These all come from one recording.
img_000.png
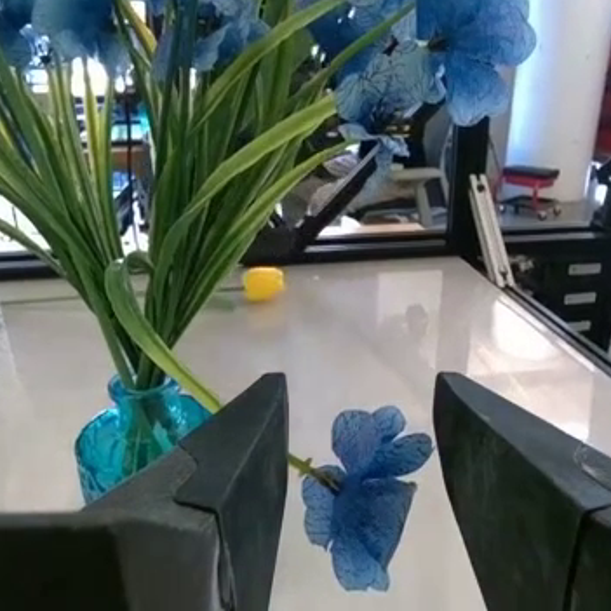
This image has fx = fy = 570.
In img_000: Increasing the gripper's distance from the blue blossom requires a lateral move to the left.
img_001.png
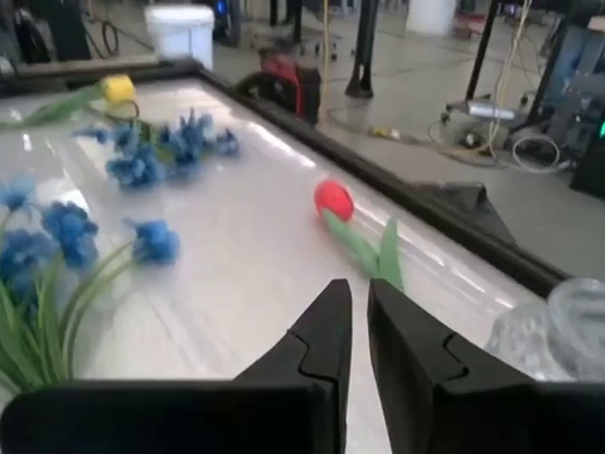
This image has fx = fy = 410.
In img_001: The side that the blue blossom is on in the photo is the left.
